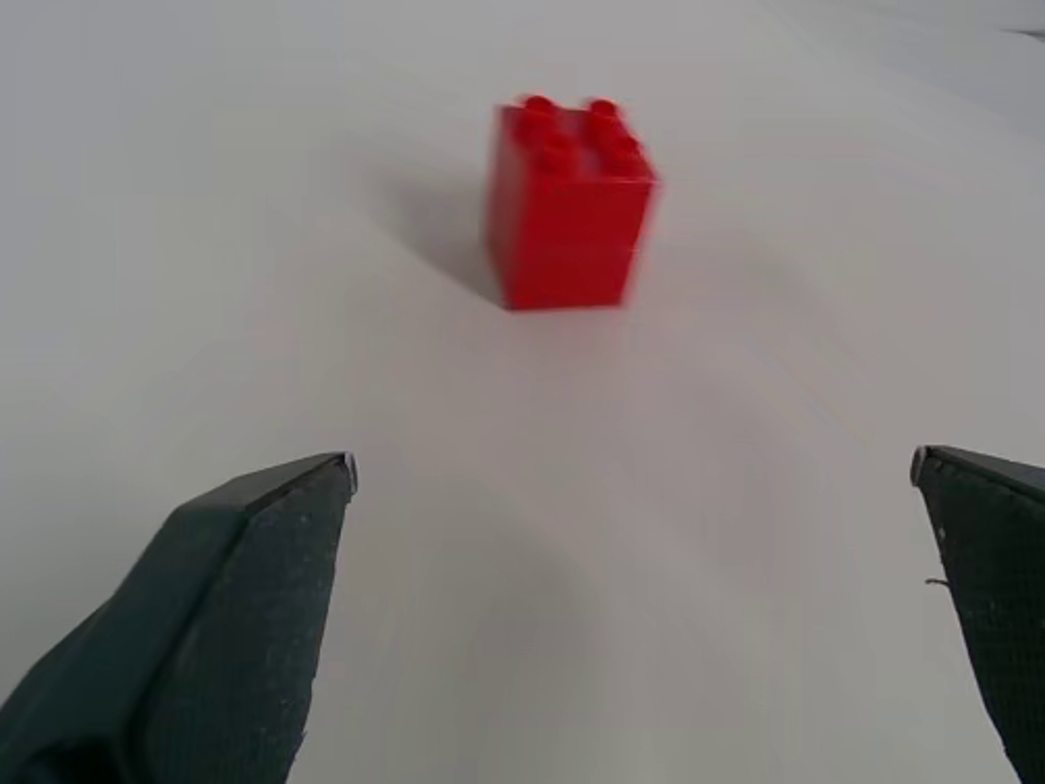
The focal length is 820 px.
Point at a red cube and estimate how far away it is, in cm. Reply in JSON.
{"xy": [572, 173], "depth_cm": 17.8}
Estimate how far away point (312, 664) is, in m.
0.088
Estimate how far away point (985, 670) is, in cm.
8.5
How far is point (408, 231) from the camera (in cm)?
21.1
